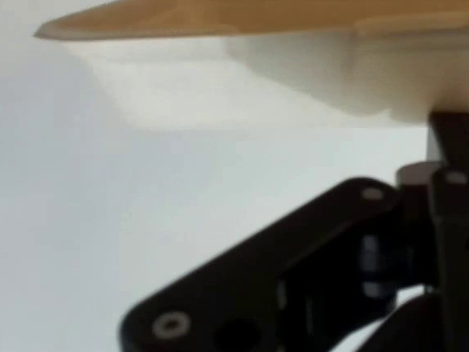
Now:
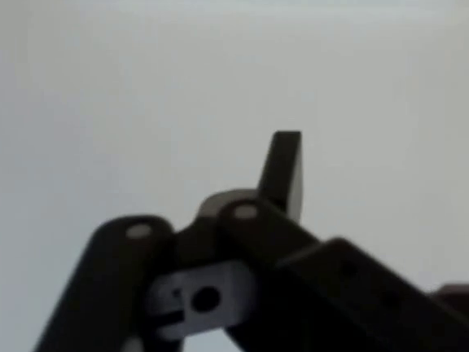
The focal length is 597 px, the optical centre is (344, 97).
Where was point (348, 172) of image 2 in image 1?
out of view
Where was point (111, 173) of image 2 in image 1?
hidden
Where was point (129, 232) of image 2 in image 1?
on the gripper
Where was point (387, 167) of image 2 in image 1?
out of view
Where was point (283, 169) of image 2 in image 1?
on the gripper
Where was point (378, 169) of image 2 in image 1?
out of view
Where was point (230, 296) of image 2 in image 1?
on the gripper
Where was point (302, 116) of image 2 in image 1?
hidden
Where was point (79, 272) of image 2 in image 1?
on the gripper
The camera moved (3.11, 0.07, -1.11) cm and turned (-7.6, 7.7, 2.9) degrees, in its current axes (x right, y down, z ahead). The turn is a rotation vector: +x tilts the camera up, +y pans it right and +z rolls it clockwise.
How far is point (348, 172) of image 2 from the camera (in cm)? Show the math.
Match in image 1: out of view, so can't triangulate
Depth ≈ 31.6 cm
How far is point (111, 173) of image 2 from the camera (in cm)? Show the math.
Match in image 1: hidden, so can't triangulate
Depth ≈ 30.8 cm
